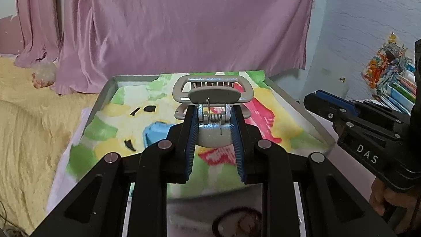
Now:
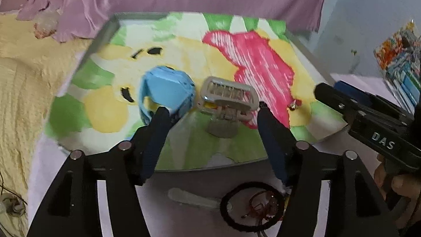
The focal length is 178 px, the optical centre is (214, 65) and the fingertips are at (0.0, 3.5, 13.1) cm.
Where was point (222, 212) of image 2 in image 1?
[214, 232]
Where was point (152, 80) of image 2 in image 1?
[151, 134]
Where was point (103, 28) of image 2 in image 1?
[103, 88]
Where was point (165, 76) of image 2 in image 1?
[161, 130]
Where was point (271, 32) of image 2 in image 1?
[252, 82]
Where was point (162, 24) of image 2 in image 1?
[154, 84]
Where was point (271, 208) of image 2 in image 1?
[256, 227]
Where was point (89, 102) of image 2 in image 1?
[99, 150]
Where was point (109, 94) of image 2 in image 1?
[115, 144]
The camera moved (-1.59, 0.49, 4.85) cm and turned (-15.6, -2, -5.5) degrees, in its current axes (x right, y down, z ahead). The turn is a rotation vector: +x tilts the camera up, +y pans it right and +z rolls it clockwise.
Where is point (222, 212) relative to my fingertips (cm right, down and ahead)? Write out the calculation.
Match in image 1: (214, 232)
Lens distortion: too large to triangulate
Estimated depth ~ 10.9 cm
Right of the camera ~ 0.7 cm
Down from the camera ~ 12.0 cm
From the fingertips = (right, down, depth) - fingertips = (0.7, 12.0, 10.9) - (0.0, 3.5, 13.1) = (0.7, 8.5, -2.2) cm
Is that point where the fingertips would close? no
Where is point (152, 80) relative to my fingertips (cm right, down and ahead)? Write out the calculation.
Match in image 1: (151, 134)
Lens distortion: too large to triangulate
Estimated depth ~ 16.8 cm
Right of the camera ~ -6.0 cm
Down from the camera ~ 1.5 cm
From the fingertips = (right, down, depth) - fingertips = (-6.0, 1.5, 16.8) - (0.0, 3.5, 13.1) = (-6.0, -2.0, 3.7) cm
Is that point where the fingertips would close? no
